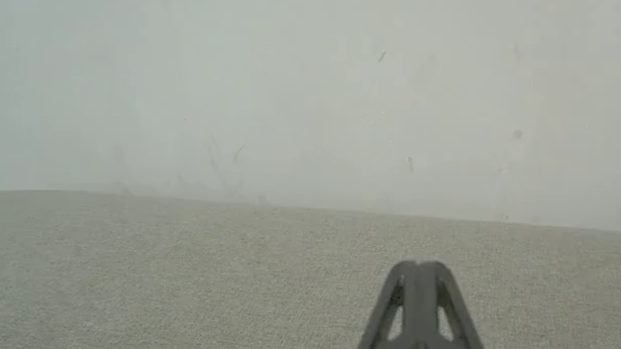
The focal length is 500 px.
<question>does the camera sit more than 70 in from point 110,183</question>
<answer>no</answer>
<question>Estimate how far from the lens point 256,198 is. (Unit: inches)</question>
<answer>27.4 in</answer>
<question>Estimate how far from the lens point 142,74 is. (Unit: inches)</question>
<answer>26.4 in</answer>
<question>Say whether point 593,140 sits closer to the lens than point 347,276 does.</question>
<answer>no</answer>
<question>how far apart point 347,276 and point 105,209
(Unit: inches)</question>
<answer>11.5 in</answer>
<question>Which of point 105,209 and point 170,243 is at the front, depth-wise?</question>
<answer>point 170,243</answer>
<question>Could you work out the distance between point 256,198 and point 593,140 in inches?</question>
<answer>16.9 in</answer>
